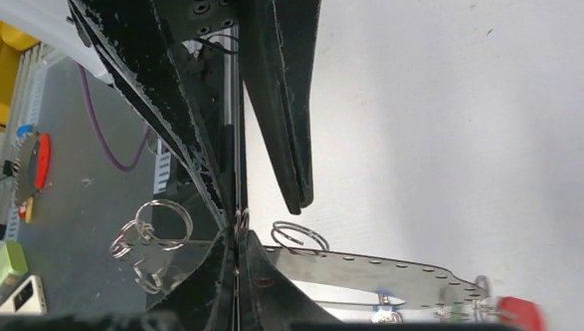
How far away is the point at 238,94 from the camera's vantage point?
0.552 m

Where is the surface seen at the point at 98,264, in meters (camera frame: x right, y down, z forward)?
(-0.270, 0.139, 0.568)

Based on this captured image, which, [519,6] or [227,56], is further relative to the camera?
[227,56]

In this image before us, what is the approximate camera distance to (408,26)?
46.9 cm

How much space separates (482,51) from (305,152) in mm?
343

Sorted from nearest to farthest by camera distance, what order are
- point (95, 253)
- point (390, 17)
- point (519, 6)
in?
point (519, 6)
point (390, 17)
point (95, 253)

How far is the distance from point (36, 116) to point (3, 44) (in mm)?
1710

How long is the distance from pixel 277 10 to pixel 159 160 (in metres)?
0.496

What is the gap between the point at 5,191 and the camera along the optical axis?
754 millimetres

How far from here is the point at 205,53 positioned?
1.971 ft

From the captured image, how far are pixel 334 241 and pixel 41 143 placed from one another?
1.984 ft

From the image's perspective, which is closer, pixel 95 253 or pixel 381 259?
pixel 381 259

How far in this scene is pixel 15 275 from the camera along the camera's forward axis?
2.055 feet

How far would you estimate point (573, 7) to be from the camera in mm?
399

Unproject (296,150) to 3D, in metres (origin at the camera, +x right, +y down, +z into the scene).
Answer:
(0.001, -0.005, 0.140)

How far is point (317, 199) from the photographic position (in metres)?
0.447

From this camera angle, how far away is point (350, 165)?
1.458 feet

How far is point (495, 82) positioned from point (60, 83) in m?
0.740

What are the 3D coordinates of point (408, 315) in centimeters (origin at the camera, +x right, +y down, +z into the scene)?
(9.7, 12.7, 36.8)

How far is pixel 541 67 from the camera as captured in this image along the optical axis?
0.393 m

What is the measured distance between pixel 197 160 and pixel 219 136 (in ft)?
1.359

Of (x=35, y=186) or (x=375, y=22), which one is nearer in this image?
(x=375, y=22)

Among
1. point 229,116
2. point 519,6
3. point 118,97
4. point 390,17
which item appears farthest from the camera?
point 118,97
